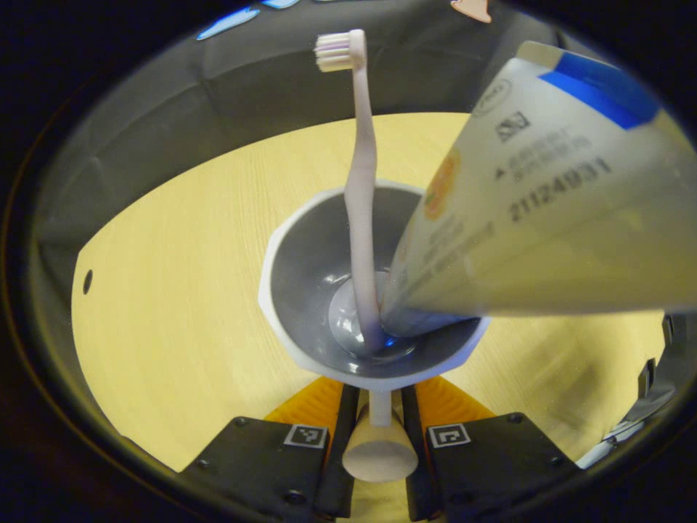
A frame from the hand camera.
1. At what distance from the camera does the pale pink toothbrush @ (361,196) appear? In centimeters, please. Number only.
8.9
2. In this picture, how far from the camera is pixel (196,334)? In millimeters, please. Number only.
183
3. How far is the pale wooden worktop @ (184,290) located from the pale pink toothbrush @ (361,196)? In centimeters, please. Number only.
22.9
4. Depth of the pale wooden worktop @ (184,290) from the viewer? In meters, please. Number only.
0.206
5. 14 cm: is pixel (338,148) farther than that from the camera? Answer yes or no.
Yes
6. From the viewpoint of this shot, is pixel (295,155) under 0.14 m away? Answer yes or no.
No
